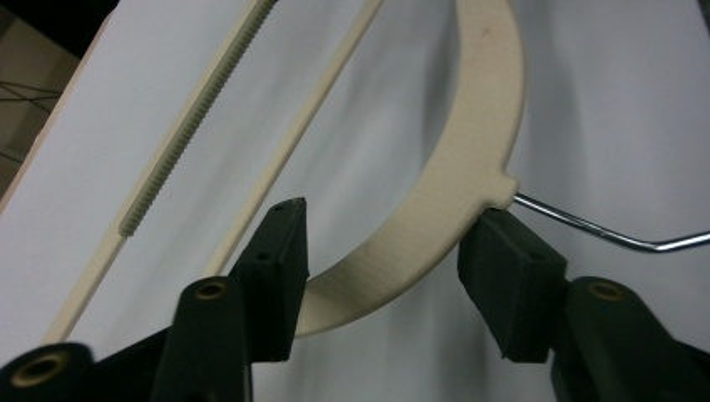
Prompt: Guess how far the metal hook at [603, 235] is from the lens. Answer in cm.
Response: Approximately 11.2 cm

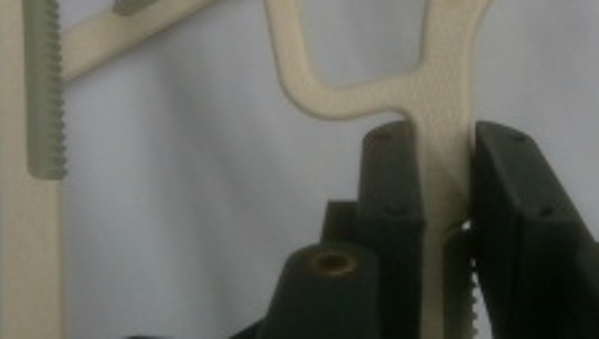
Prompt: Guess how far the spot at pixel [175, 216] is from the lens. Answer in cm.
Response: Approximately 16.7 cm

